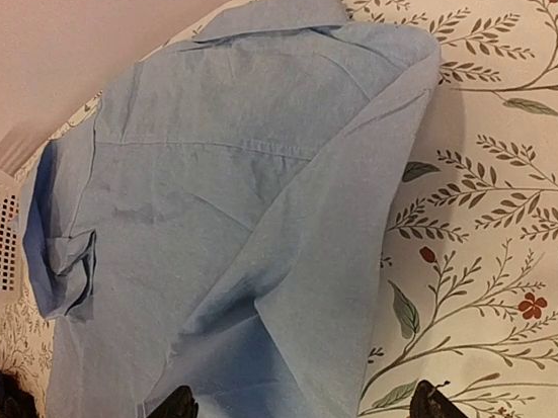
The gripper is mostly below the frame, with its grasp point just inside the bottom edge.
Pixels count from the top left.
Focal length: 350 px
side offset from the fingertips to the blue cloth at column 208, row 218: Left by 0.065 m.
remaining end effector advance to the blue cloth: 0.159 m.
